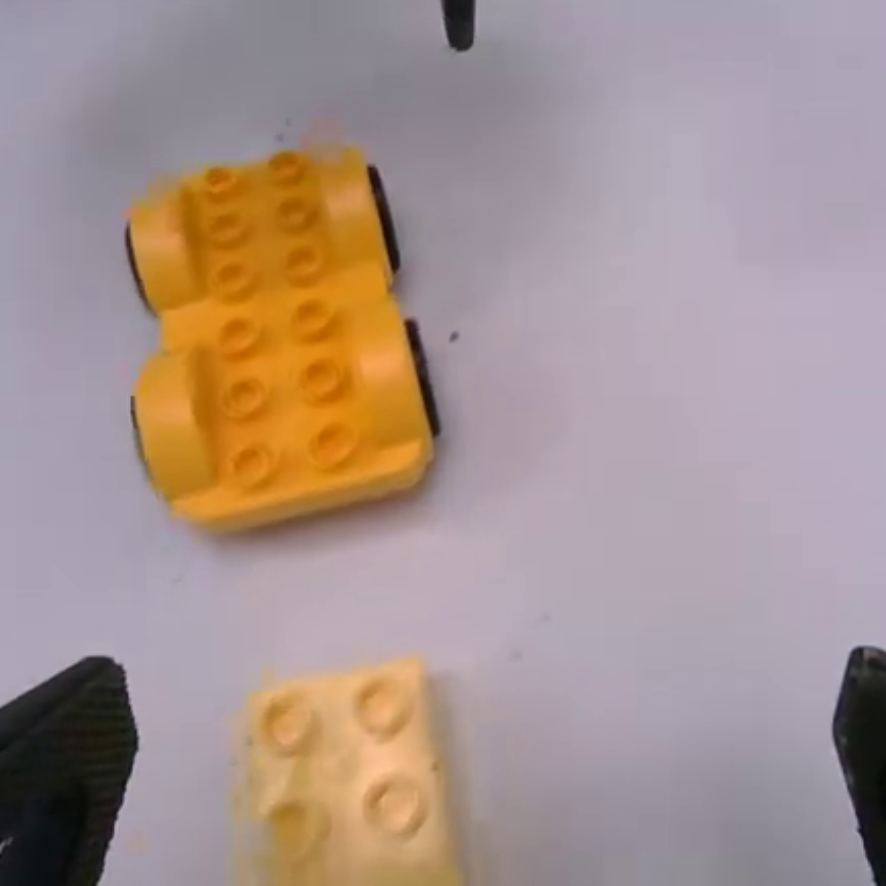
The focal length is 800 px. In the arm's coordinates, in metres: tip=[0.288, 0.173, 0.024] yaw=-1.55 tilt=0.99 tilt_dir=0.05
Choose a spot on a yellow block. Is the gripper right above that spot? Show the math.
Yellow block: at (354, 786)
Spot straight below the gripper: (497, 767)
Error right in the image ≈ -0.024 m
Error up in the image ≈ -0.004 m
Image right, in the arm's axes = (cos(yaw), sin(yaw)) = (cos(-1.55), sin(-1.55)) = (0.021, -1.000)
Image up, in the arm's axes = (-sin(yaw), cos(yaw)) = (1.000, 0.021)
Move = error right × image right + error up × image up = -0.024 × (0.021, -1.000) + (-0.004) × (1.000, 0.021) = (-0.005, 0.024) m
Target = tip + move = (0.288, 0.173) + (-0.005, 0.024) = (0.283, 0.197) m
Length of the move = √((-0.005)² + 0.024²) = 0.025 m
Lined up (within 0.02 m)? 0.025 ≥ 0.02, so no
